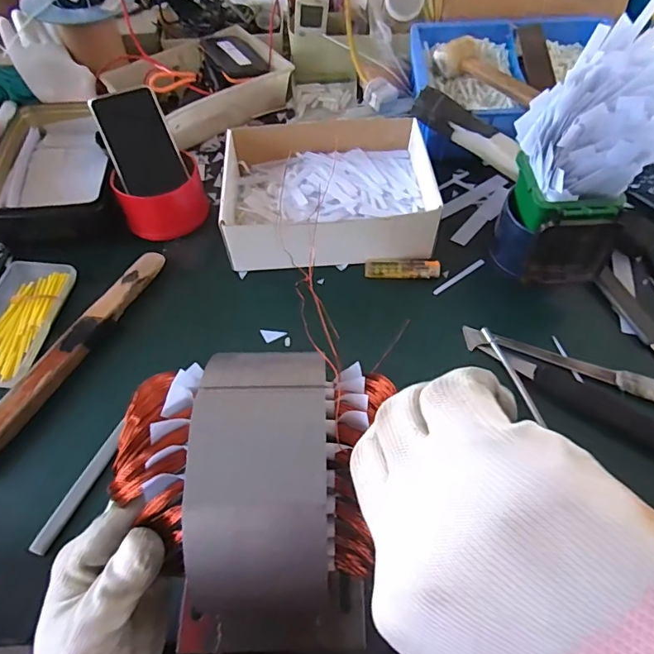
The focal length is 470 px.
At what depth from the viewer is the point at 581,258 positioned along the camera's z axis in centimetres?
49.1

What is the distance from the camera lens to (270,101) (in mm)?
718

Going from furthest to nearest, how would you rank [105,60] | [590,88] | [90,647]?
1. [105,60]
2. [590,88]
3. [90,647]

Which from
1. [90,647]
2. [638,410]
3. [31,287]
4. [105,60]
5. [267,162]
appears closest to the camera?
[90,647]

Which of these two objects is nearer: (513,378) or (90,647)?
(90,647)

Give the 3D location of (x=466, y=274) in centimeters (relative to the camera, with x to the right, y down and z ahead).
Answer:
(16.4, -6.2, 54.9)

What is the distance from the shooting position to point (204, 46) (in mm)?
722

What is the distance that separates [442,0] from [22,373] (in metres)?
0.748

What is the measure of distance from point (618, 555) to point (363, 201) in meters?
0.488

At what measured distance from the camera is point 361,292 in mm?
539

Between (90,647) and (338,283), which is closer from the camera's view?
(90,647)

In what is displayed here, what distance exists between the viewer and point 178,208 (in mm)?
569

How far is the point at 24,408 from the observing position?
449mm

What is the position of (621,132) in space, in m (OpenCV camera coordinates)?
(0.252, -0.167, 0.396)

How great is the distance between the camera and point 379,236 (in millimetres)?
518

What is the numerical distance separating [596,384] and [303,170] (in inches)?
16.23

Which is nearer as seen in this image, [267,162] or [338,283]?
[338,283]

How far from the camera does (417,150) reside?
1.992 ft

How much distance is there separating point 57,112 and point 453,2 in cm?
60.3

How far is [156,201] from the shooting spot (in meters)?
0.552

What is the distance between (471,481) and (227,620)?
291mm

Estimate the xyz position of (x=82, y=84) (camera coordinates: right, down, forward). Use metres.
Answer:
(-0.368, -0.365, 0.697)

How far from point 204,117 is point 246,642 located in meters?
0.637
